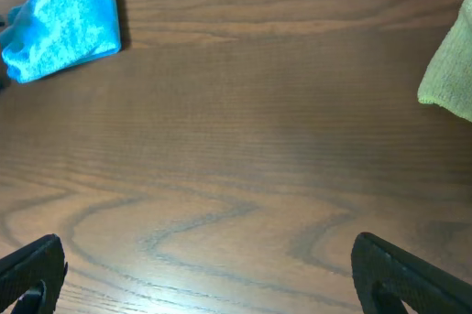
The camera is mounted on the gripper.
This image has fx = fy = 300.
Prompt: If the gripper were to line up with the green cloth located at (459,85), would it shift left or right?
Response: right

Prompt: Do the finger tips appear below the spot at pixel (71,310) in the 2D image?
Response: no

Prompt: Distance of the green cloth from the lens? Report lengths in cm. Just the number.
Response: 23.9

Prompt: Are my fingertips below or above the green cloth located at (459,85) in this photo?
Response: below

